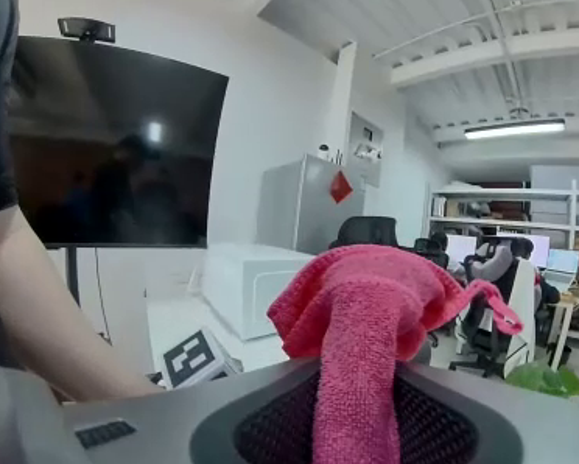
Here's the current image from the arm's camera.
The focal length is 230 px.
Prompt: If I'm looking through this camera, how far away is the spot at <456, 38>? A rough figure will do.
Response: It's 1.4 m away.

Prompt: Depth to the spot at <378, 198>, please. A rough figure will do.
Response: Depth: 2.1 m.

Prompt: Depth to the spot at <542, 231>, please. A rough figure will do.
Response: 1.7 m.

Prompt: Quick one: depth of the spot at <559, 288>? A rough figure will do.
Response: 1.1 m.

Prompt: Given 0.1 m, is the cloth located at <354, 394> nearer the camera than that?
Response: yep

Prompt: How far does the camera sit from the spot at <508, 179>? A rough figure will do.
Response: 3.1 m or so.

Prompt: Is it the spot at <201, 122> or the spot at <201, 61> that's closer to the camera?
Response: Looks like the spot at <201, 122>.

